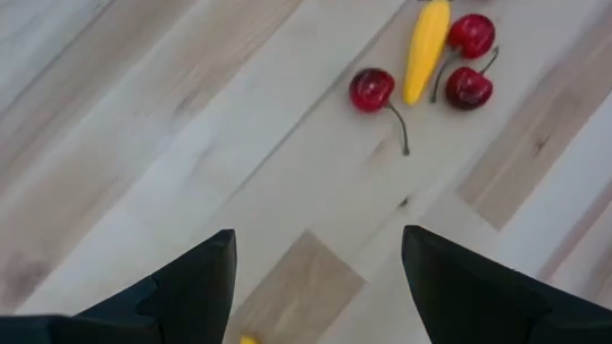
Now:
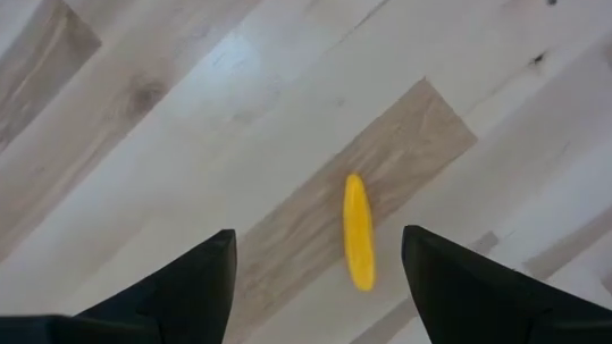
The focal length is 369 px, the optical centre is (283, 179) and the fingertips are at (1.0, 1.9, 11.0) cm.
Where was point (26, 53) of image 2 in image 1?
out of view
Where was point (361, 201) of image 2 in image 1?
out of view
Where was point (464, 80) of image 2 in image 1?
[344, 228]
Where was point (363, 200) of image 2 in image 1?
out of view
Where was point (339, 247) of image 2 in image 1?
out of view
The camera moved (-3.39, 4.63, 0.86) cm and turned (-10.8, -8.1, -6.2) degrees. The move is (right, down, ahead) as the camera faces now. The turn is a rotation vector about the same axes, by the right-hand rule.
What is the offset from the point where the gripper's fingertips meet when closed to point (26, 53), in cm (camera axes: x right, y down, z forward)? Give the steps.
Match in image 1: out of view, so can't triangulate
Depth by eye ≈ 20.1 cm
Right of the camera ≈ -14.2 cm
Down from the camera ≈ -6.9 cm
From the fingertips = (right, down, depth) − fingertips = (-14.2, -6.9, 20.1) − (1.0, 1.9, 11.0) = (-15.2, -8.8, 9.1) cm
Between the fingers? no
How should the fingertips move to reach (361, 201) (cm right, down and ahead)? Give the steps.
Match in image 1: out of view, so can't triangulate
Depth by eye ≈ 19.3 cm
Right of the camera = (x − centre x) × depth ÷ focal length = (361 − 283) × 19.3 ÷ 369 = 4.1 cm
Down from the camera = (y − centre y) × depth ÷ focal length = (201 − 179) × 19.3 ÷ 369 = 1.2 cm
From the fingertips = (right, down, depth) − fingertips = (4.1, 1.2, 19.3) − (1.0, 1.9, 11.0) = (3.1, -0.7, 8.3) cm
Between the fingers? no
